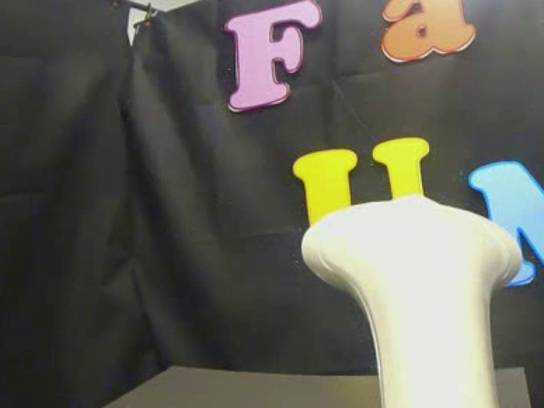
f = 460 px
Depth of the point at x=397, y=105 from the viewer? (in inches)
40.4
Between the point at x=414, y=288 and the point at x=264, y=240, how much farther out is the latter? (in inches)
36.8
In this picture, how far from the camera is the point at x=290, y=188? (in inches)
42.6
